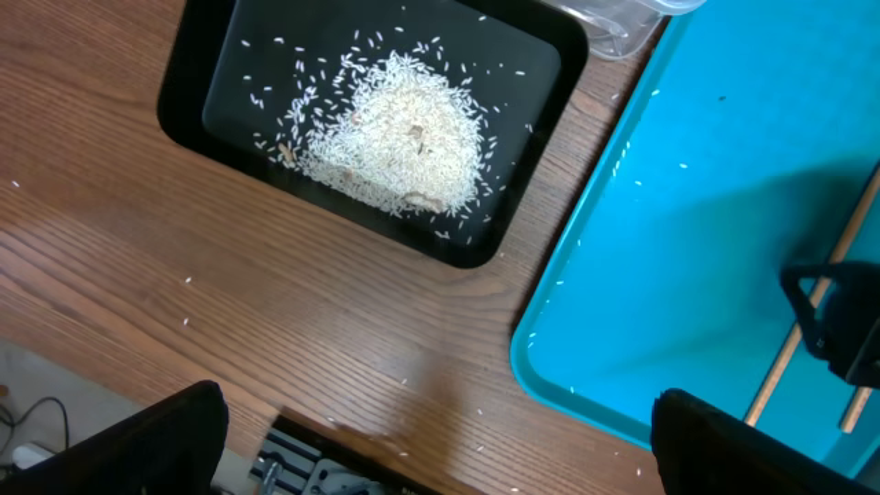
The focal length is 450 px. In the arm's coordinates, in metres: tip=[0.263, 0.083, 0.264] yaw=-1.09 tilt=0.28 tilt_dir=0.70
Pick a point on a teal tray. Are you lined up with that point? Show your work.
Teal tray: at (737, 162)
Going straight down, the gripper lands at: (461, 232)
Offset right in the image ≈ 0.206 m
Offset up in the image ≈ 0.057 m
Image right, in the arm's axes = (cos(yaw), sin(yaw)) = (cos(-1.09), sin(-1.09)) = (0.462, -0.887)
Image up, in the arm's axes = (-sin(yaw), cos(yaw)) = (0.887, 0.462)
Move = offset right × image right + offset up × image up = 0.206 × (0.462, -0.887) + 0.057 × (0.887, 0.462) = (0.146, -0.156) m
New position = tip + move = (0.263, 0.083) + (0.146, -0.156) = (0.409, -0.073) m
Distance to move = √(0.146² + (-0.156)²) = 0.214 m
Lined up (within 0.02 m)? 0.214 ≥ 0.02, so no
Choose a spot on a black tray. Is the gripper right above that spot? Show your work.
Black tray: at (212, 121)
Going straight down, the gripper lands at: (461, 232)
Offset right in the image ≈ -0.200 m
Offset up in the image ≈ 0.085 m
Image right, in the arm's axes = (cos(yaw), sin(yaw)) = (cos(-1.09), sin(-1.09)) = (0.462, -0.887)
Image up, in the arm's axes = (-sin(yaw), cos(yaw)) = (0.887, 0.462)
Move = offset right × image right + offset up × image up = -0.200 × (0.462, -0.887) + 0.085 × (0.887, 0.462) = (-0.017, 0.217) m
New position = tip + move = (0.263, 0.083) + (-0.017, 0.217) = (0.246, 0.300) m
Distance to move = √((-0.017)² + 0.217²) = 0.218 m
Lined up (within 0.02 m)? 0.218 ≥ 0.02, so no
